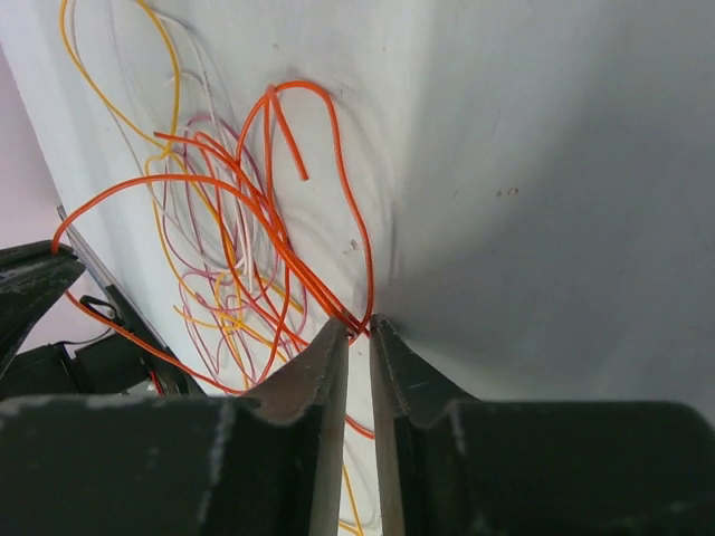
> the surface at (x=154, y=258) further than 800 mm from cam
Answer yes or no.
No.
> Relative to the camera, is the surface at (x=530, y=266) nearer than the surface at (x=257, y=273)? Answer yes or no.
Yes.
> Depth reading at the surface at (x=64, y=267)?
161 mm.
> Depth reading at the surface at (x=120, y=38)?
227 mm.
